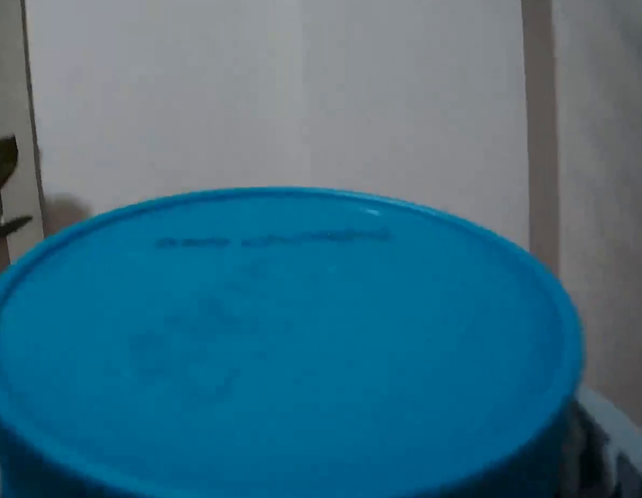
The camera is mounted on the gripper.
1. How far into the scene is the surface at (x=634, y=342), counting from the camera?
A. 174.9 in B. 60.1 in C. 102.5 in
B. 60.1 in
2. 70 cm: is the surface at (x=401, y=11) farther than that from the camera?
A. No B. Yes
B. Yes
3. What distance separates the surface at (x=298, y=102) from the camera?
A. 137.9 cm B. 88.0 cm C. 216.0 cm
A. 137.9 cm
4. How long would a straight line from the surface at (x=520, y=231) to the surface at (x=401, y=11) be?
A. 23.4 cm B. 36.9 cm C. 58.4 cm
C. 58.4 cm
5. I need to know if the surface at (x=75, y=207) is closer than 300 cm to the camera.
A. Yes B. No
A. Yes
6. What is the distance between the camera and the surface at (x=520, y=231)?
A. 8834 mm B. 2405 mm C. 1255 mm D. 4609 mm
C. 1255 mm
